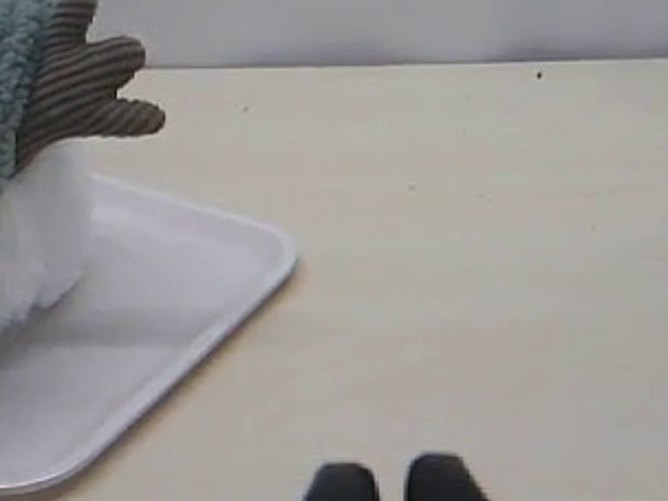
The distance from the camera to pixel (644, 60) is 0.697 m.
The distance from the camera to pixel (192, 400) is 0.413 m.
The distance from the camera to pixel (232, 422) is 0.402 m.
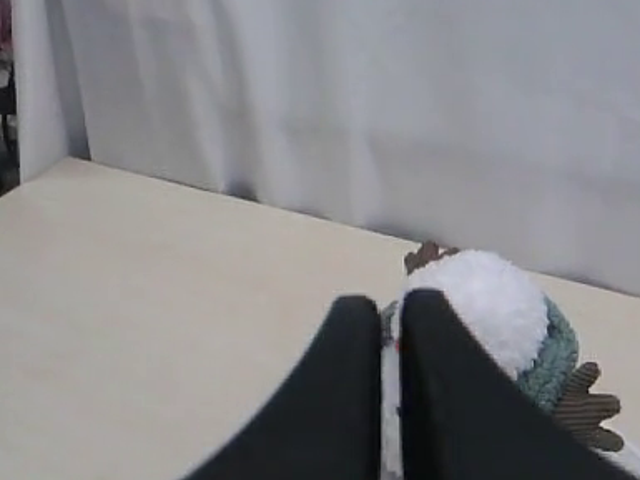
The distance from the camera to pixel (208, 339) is 0.776 m.
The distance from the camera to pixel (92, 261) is 0.891 m.
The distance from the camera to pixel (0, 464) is 0.671 m.
